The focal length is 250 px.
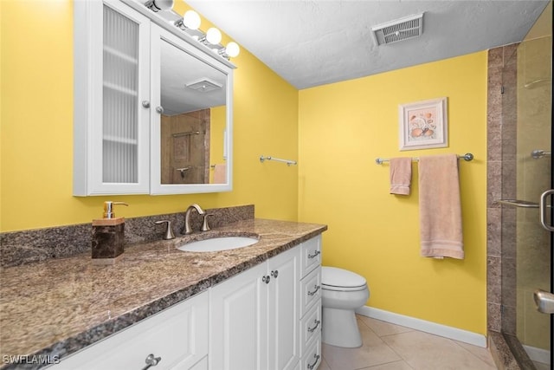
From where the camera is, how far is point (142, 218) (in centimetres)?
115

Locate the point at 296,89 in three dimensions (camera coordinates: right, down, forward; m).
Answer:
(0.20, -0.99, 2.59)

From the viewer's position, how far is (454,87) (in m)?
1.95

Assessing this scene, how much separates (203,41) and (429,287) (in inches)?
93.9

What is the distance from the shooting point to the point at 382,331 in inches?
79.5

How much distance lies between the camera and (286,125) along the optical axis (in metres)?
2.43

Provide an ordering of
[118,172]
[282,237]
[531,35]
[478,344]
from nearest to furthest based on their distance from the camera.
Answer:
[118,172], [282,237], [531,35], [478,344]

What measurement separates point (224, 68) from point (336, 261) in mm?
1912

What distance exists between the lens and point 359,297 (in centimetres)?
175

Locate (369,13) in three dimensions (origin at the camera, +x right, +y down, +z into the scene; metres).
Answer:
(0.54, -1.01, 1.47)

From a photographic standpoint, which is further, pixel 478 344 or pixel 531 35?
pixel 478 344

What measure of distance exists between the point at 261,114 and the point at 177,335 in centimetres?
171

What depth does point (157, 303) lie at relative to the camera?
57cm

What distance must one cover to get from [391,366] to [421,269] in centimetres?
77

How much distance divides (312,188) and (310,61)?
1167 mm

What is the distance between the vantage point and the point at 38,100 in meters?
0.86

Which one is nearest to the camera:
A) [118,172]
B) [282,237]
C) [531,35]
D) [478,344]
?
[118,172]

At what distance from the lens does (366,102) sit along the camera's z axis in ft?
7.47

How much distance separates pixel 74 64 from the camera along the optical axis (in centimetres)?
94

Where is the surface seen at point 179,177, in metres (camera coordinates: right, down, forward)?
(-0.49, -0.04, 1.26)

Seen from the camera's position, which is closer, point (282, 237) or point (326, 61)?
point (282, 237)

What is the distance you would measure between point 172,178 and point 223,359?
2.63ft

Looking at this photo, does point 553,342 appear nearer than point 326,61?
Yes
